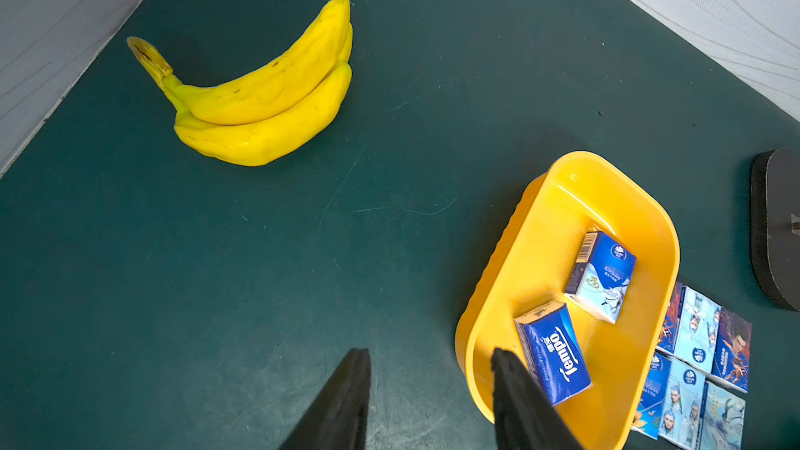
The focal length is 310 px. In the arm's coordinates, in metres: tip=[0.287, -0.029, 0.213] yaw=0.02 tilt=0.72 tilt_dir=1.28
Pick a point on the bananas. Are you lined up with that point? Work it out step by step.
Bananas: at (265, 93)
Spot straight below the gripper: (377, 302)
Gap right in the image ~ -0.096 m
Gap up in the image ~ 0.152 m
Image right, in the arm's axes = (cos(yaw), sin(yaw)) = (cos(0.02), sin(0.02)) = (1.000, 0.020)
Image up, in the arm's axes = (-sin(yaw), cos(yaw)) = (-0.020, 1.000)
Move = gap right * image right + gap up * image up = -0.096 * (1.000, 0.020) + 0.152 * (-0.020, 1.000) = (-0.099, 0.150) m
Goal = tip + move = (0.287, -0.029) + (-0.099, 0.150) = (0.188, 0.121) m
Length of the move = sqrt((-0.099)**2 + 0.150**2) = 0.180 m
Lined up (within 0.02 m)? 0.180 >= 0.02, so no
